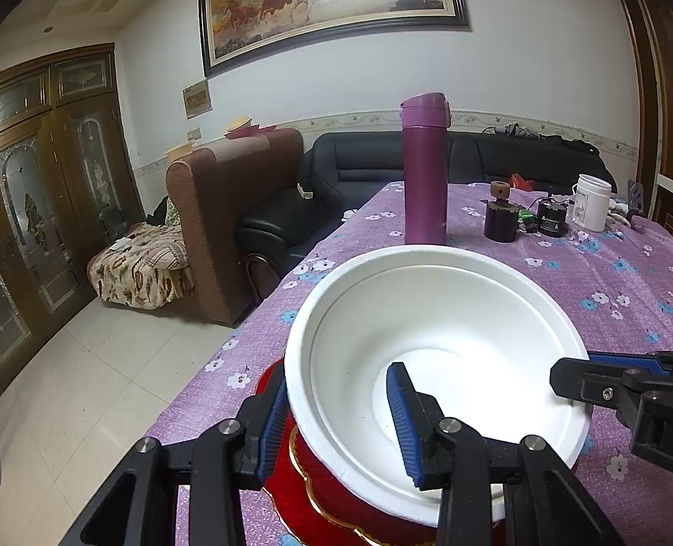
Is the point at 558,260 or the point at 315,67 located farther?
the point at 315,67

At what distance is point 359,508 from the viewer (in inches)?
4.51

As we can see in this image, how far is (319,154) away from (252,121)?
74.3cm

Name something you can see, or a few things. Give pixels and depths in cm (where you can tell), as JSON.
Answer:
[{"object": "purple flask", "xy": [425, 170], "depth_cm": 36.5}, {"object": "white jar", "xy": [591, 203]}, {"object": "tiled floor", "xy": [83, 392]}, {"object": "large white foam bowl", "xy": [437, 335], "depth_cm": 17.0}]

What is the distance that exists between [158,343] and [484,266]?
179.0cm

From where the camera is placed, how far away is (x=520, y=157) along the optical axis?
4.078 ft

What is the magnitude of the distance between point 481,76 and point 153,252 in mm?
2124

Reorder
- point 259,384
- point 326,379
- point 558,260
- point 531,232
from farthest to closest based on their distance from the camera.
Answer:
point 531,232, point 558,260, point 259,384, point 326,379

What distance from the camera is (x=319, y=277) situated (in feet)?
1.17

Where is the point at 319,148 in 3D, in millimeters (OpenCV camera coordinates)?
(-105, -759, 1654)

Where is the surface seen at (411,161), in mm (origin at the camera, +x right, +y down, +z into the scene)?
(101, -155, 368)

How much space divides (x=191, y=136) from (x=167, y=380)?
2034 millimetres

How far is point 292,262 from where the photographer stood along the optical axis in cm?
133.8

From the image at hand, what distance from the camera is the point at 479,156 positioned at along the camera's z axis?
4.350 feet

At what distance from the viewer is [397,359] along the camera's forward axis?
0.16 metres

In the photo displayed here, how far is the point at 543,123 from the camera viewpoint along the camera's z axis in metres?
1.25

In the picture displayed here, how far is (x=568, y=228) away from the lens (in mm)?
418

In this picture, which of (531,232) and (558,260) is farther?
(531,232)
